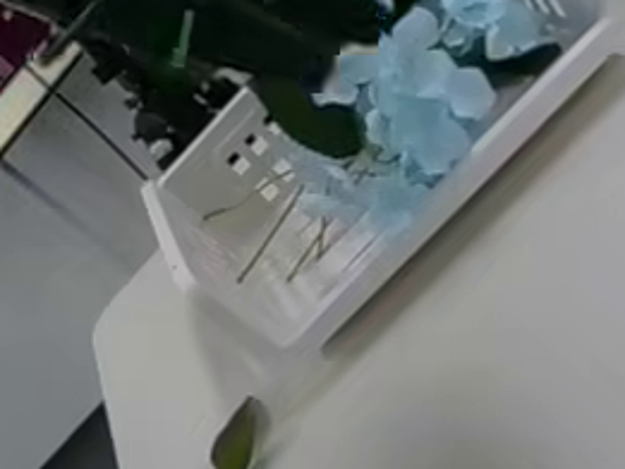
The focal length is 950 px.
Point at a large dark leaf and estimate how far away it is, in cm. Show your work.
Position in the image: (338, 132)
Edges: (257, 94), (363, 145)
Span in pixels = √((363 - 257)² + (145 - 94)²) = 118 px
Actual span ≈ 8.2 cm
Distance = focal length × actual span / span in pixels = 950 × 8.2 / 118 = 66.0 cm
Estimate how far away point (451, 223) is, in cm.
69.8
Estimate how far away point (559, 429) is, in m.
0.50
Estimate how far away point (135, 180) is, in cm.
252.3
